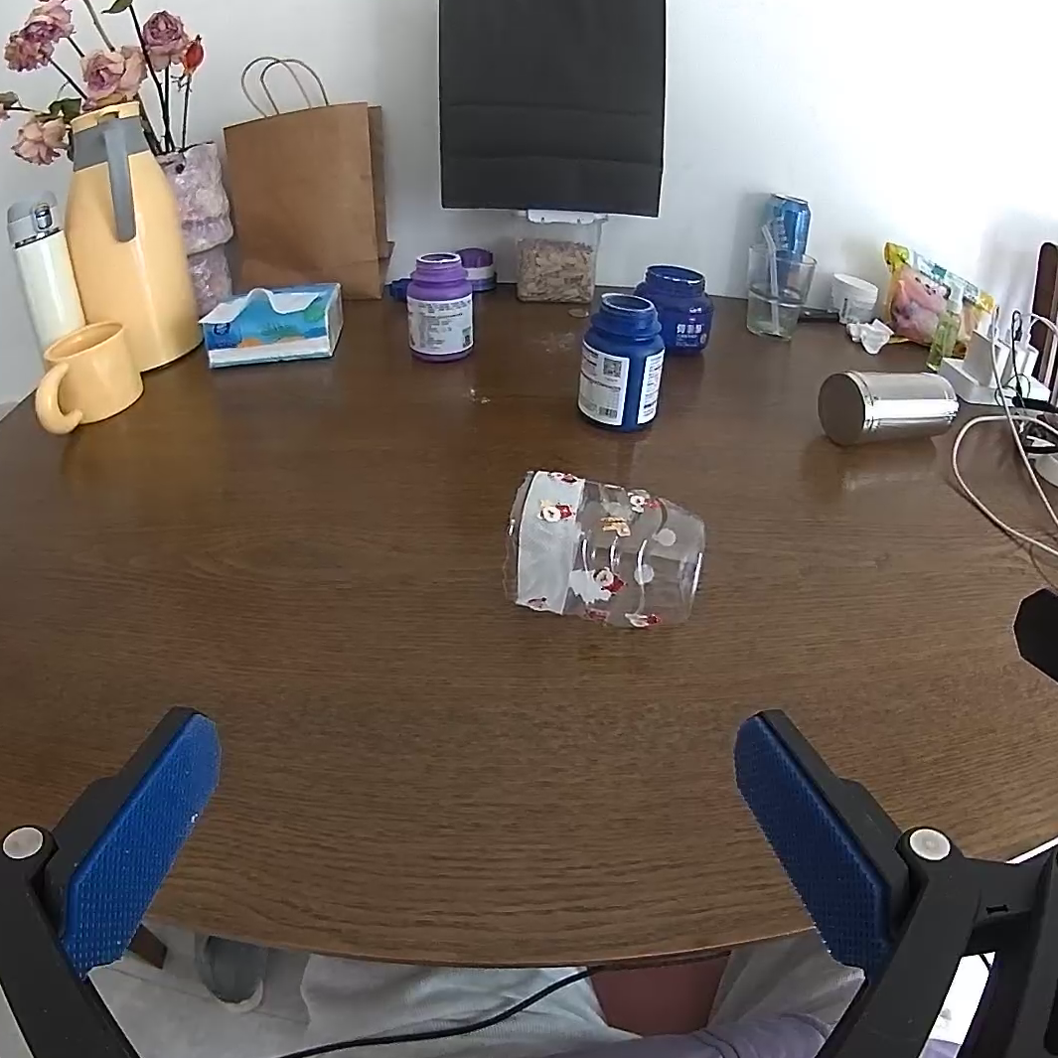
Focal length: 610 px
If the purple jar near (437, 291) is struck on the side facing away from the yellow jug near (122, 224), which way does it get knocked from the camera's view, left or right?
left
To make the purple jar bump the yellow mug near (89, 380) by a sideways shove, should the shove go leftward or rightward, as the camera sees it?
leftward
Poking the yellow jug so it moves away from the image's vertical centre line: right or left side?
right
